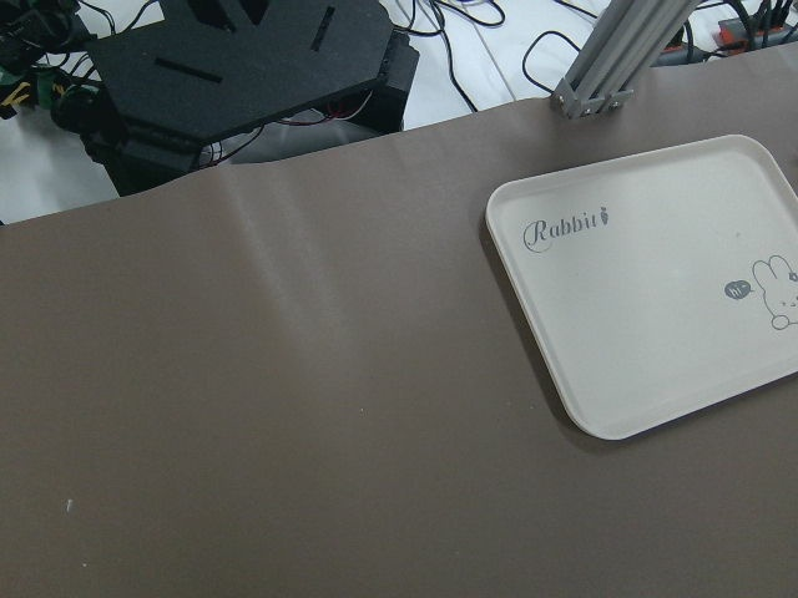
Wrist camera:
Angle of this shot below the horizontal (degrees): 66
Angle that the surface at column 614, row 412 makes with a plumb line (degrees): 90
